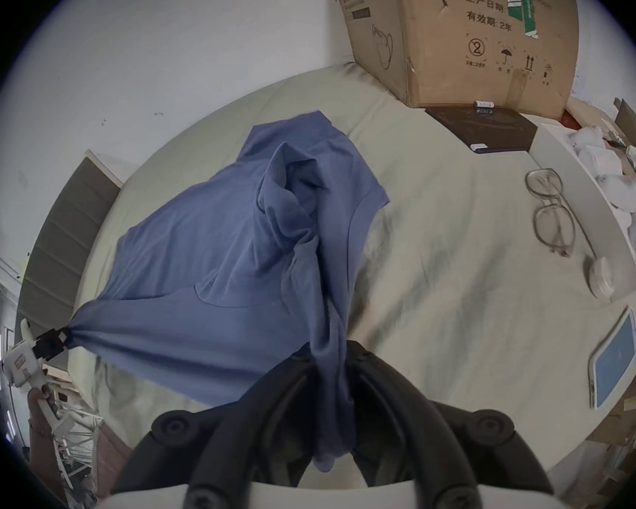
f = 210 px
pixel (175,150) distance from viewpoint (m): 0.635
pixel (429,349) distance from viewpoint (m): 0.147
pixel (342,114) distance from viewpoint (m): 0.352
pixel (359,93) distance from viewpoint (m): 0.396
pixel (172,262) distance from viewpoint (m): 0.294
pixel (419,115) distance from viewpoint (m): 0.297
